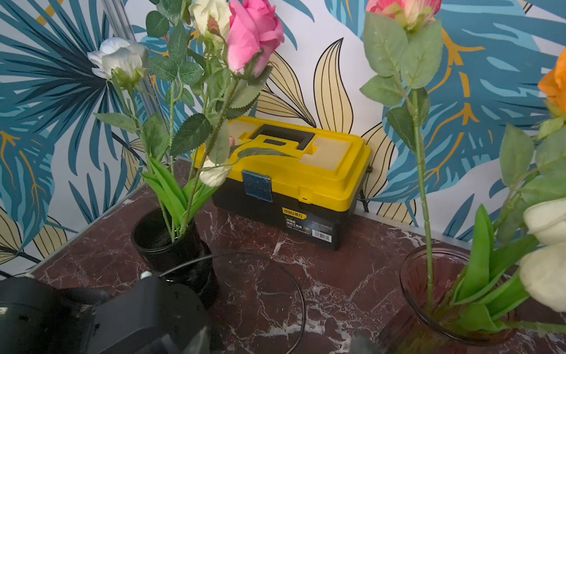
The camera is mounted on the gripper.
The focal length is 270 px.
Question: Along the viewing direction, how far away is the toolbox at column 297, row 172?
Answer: Looks like 48.2 centimetres.

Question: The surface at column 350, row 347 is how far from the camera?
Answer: Maybe 9.2 centimetres.

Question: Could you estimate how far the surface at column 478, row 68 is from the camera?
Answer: That's 42.5 centimetres.

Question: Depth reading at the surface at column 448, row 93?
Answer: 46.1 centimetres.

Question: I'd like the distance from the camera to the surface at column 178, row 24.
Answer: Maybe 39.8 centimetres.

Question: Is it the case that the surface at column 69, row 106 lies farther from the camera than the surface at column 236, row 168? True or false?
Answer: true

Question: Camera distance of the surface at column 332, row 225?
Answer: Depth: 50.4 centimetres.

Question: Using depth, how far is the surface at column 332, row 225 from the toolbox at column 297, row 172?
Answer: That's roughly 11.6 centimetres.

